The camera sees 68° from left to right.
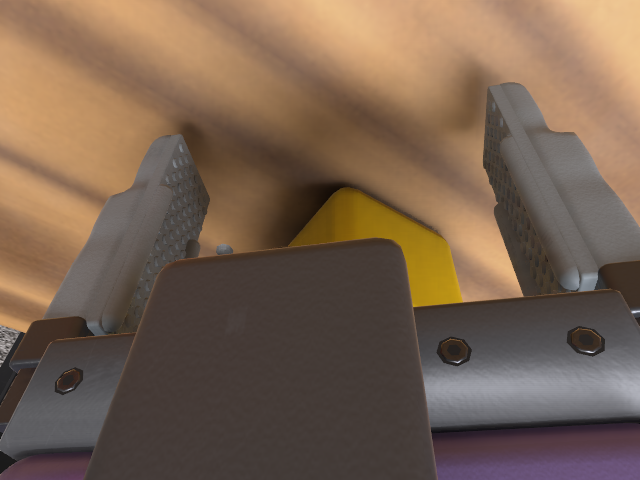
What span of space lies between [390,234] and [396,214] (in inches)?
0.59

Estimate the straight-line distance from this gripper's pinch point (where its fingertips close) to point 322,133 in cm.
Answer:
2.1

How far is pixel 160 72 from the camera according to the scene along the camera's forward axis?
0.159 m

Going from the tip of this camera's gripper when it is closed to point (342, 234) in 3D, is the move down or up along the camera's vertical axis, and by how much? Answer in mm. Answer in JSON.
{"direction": "down", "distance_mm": 28}

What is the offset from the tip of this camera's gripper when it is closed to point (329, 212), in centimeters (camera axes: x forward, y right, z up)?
(2.5, -0.1, -2.0)

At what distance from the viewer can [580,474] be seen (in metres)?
0.053

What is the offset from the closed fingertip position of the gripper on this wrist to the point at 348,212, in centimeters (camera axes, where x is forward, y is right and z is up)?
(1.9, 0.6, -2.0)

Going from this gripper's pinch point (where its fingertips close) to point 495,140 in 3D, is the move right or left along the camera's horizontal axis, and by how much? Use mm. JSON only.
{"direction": "right", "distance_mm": 46}

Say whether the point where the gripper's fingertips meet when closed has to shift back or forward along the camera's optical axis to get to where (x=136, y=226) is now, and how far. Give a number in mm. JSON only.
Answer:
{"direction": "back", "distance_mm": 35}

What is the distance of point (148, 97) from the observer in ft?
0.544

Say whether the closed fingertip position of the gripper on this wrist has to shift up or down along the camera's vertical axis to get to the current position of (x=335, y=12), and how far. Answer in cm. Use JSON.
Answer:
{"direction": "up", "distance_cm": 3.9}

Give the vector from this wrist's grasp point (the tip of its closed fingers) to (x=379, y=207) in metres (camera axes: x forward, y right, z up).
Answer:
(0.030, 0.019, -0.017)

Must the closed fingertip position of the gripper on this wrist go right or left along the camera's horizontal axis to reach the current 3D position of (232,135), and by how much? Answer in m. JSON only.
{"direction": "left", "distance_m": 0.037}

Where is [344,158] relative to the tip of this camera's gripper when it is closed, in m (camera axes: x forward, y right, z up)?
(0.026, 0.005, 0.001)

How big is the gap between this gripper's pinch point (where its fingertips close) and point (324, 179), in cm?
3.4

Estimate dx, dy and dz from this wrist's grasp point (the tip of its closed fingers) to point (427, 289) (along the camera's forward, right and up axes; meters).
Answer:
(0.014, 0.034, -0.048)

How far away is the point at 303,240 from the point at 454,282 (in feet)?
0.203

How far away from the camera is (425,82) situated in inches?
6.28

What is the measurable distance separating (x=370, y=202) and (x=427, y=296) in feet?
0.140

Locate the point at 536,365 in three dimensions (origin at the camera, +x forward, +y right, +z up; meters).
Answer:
(0.064, 0.029, -0.017)
